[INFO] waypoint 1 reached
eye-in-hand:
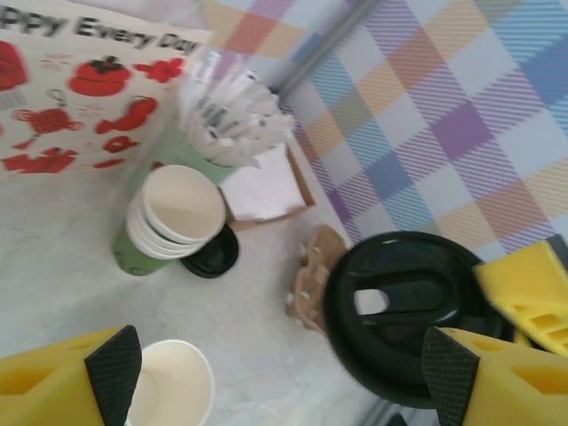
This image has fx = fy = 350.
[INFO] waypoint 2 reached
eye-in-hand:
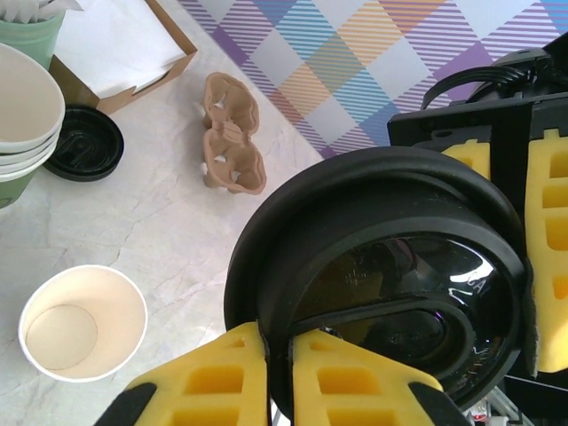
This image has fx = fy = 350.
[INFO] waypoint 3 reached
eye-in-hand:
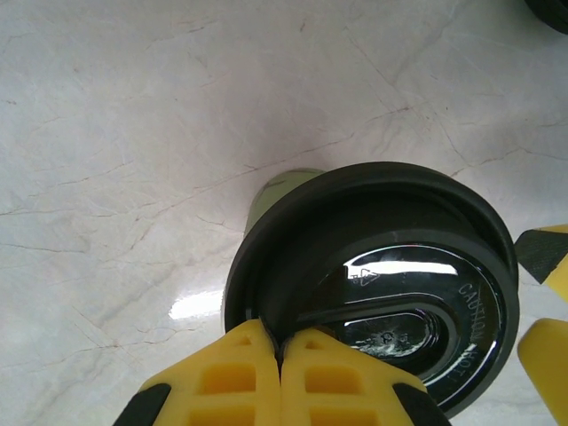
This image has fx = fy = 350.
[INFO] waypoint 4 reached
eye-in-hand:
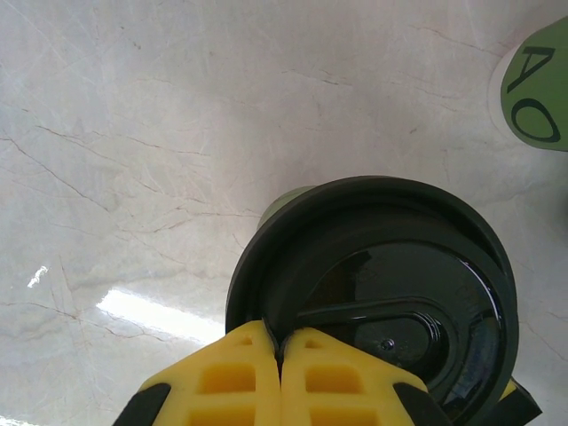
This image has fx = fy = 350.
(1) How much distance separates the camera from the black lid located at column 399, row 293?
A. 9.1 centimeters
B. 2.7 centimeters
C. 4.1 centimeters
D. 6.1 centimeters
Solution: A
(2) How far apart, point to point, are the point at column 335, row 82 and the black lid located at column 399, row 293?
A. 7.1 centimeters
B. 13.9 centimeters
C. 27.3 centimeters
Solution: B
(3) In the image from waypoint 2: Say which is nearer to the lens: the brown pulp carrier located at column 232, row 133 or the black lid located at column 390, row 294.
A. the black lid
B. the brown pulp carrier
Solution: A
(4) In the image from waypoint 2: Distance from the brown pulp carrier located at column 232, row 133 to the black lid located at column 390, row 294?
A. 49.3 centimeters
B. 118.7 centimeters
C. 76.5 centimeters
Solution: A
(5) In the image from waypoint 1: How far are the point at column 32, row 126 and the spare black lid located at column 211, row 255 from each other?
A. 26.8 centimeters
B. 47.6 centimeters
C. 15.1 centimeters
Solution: A
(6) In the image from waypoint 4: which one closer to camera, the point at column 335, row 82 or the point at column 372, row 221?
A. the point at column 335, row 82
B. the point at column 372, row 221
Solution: B
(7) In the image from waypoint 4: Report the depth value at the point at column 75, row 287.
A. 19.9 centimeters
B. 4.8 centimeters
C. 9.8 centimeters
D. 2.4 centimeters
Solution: A
